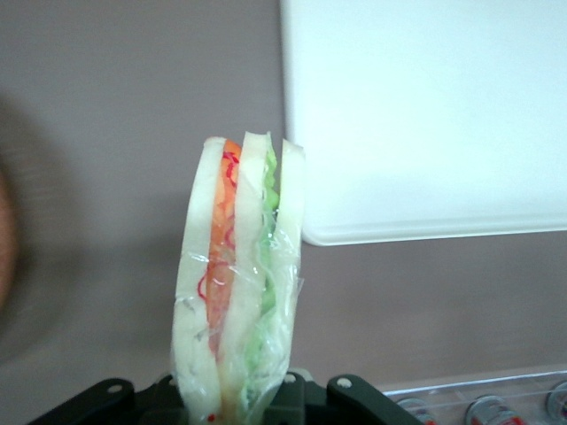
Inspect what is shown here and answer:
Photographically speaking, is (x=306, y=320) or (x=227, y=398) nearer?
(x=227, y=398)

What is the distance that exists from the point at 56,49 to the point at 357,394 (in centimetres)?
36.8

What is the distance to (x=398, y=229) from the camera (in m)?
0.36

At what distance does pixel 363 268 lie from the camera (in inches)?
14.26

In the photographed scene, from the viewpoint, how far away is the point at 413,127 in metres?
0.34

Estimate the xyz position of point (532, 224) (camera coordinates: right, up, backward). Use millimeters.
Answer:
(269, -8, -372)

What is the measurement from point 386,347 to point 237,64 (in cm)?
33.2

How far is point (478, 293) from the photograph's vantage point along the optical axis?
1.244ft

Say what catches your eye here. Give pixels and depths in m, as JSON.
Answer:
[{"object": "sandwich", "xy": [237, 283], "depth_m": 0.108}]

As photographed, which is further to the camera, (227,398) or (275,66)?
(275,66)

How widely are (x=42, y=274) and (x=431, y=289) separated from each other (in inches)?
15.63

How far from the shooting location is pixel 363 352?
37.5cm

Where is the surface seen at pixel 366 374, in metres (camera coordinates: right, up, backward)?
(0.089, -0.174, -0.378)

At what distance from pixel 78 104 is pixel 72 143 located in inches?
1.46

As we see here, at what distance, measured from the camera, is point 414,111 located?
1.126 ft

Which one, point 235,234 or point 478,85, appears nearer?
point 235,234

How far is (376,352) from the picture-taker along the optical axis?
0.38m

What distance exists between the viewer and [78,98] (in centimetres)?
31.4
